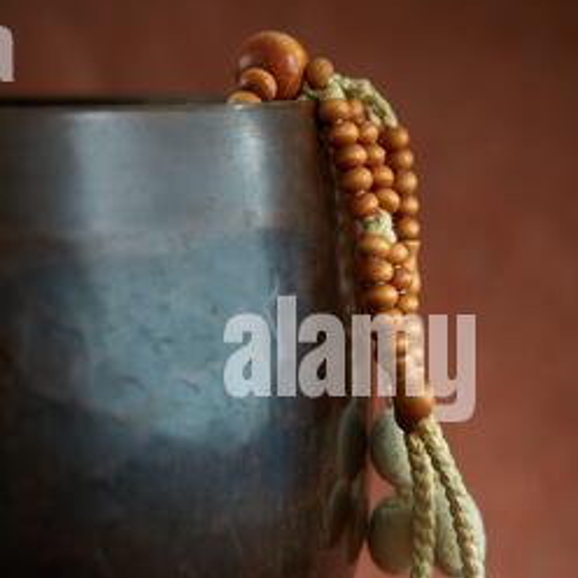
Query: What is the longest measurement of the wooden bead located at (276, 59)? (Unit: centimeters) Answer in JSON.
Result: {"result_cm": 1.5}
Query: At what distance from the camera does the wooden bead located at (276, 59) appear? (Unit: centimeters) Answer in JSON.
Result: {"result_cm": 51.1}
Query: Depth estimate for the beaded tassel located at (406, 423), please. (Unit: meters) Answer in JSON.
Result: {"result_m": 0.504}
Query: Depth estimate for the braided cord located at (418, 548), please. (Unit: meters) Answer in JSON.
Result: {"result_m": 0.510}
